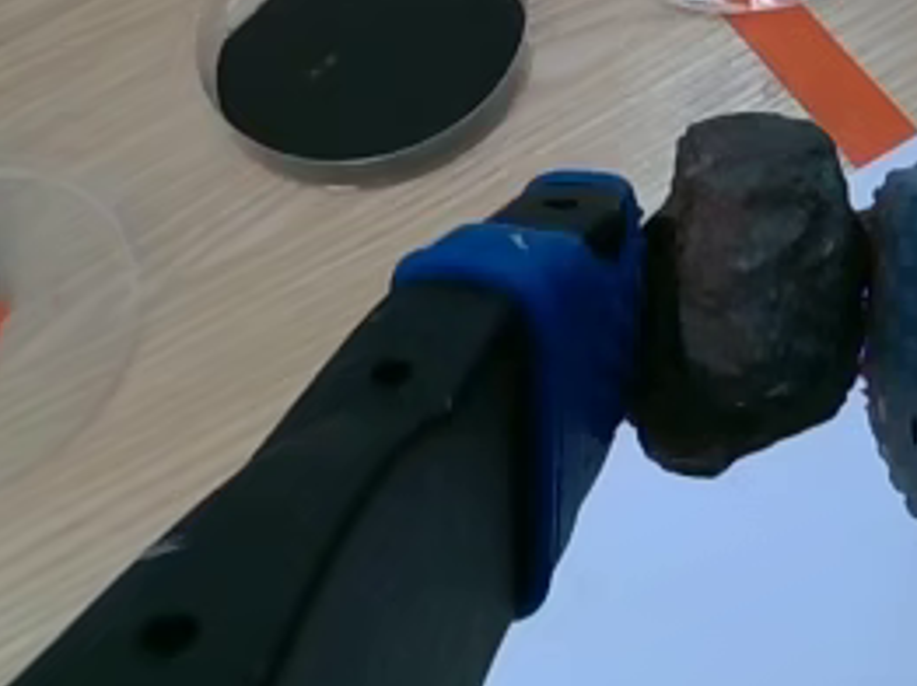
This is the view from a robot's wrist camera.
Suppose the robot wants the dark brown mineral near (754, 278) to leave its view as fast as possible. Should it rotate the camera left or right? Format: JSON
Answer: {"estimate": "left"}
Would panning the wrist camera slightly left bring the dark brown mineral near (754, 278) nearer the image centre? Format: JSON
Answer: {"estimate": "no"}
